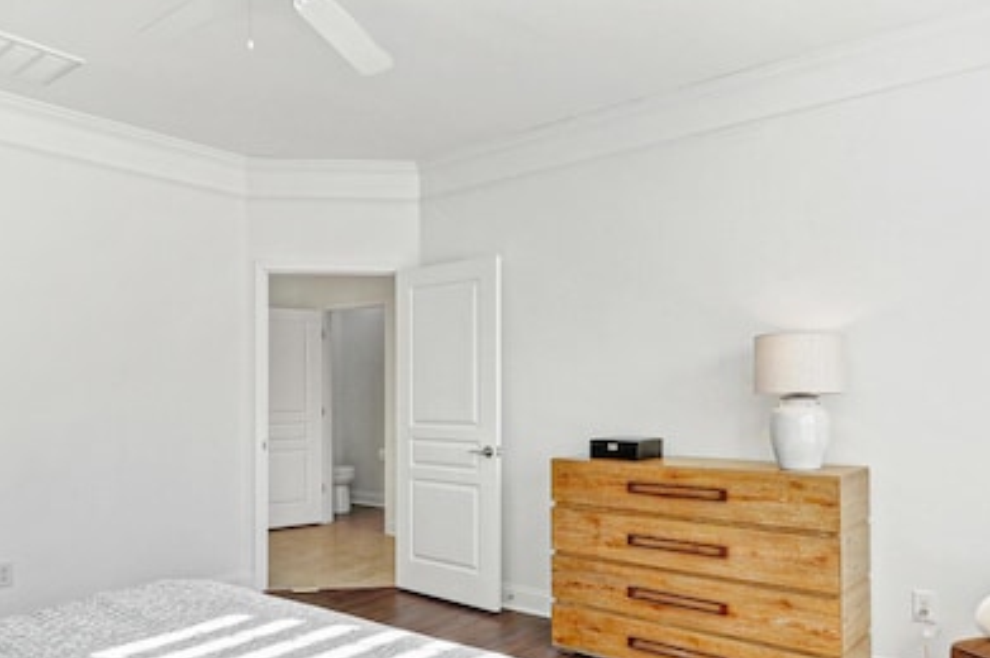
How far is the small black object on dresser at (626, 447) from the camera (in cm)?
354.1
